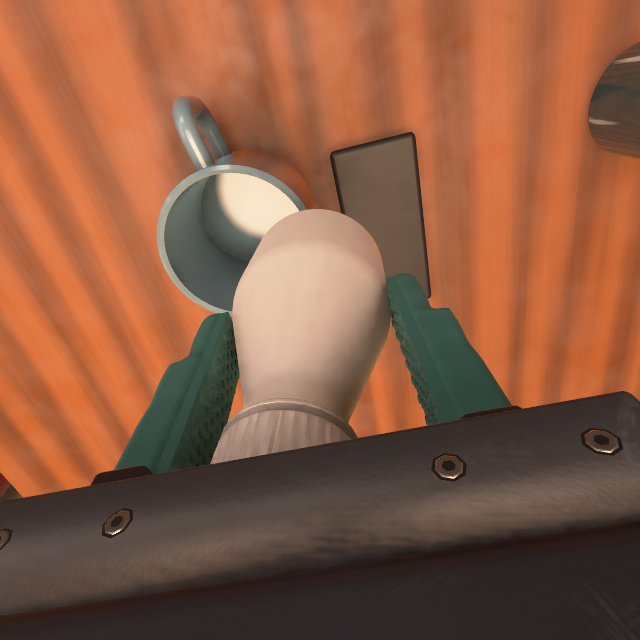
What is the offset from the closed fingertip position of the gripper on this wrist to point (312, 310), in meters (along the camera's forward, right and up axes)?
(-0.037, 0.001, 0.002)

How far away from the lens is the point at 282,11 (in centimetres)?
24.4

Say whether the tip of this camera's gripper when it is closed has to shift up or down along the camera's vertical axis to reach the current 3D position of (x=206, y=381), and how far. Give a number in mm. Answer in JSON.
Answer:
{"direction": "down", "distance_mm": 19}

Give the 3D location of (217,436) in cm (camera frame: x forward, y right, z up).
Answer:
(11.6, -3.0, -3.4)

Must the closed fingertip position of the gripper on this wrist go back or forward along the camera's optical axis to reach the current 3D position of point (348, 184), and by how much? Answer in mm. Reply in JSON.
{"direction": "forward", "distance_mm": 134}

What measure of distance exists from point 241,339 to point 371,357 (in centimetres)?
4.1

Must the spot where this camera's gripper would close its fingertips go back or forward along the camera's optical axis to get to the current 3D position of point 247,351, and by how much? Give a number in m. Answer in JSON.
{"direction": "back", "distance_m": 0.037}

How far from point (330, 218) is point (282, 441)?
0.107m

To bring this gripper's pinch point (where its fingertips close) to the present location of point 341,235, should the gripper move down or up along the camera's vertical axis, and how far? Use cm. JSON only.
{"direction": "up", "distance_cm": 3.0}

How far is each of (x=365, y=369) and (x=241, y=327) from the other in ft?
0.134

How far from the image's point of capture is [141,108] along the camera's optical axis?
267 mm

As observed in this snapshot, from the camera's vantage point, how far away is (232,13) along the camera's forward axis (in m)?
0.244

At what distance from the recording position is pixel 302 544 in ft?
0.171

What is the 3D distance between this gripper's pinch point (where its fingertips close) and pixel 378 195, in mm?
170

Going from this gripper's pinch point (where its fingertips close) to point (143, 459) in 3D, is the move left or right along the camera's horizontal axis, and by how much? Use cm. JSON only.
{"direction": "left", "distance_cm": 3.6}

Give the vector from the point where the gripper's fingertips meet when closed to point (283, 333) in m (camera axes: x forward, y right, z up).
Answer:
(-0.042, -0.007, -0.005)

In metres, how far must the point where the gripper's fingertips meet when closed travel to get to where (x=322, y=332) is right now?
0.042

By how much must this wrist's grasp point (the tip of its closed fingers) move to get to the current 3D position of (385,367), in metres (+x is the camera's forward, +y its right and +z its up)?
(0.224, 0.064, -0.046)

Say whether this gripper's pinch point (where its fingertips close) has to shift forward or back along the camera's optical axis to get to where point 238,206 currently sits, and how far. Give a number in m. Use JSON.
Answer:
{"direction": "forward", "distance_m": 0.142}

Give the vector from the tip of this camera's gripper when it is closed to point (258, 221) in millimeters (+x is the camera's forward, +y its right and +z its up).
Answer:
(148, -43, 72)
